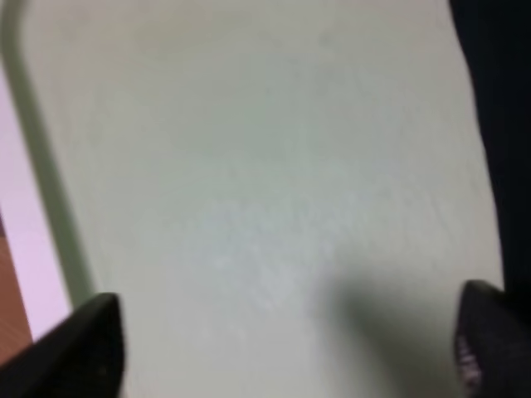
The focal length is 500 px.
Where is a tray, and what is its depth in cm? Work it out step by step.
Pixel: (250, 166)
Opposite edges: (70, 199), (491, 199)
Size in the image = 491 - 70 = 421 px
Real size ≈ 18.9 cm
Depth = focal length * real size / size in the image = 500 * 18.9 / 421 = 22.4 cm
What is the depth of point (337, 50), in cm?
20.5
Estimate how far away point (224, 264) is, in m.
0.216
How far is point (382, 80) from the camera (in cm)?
19.7
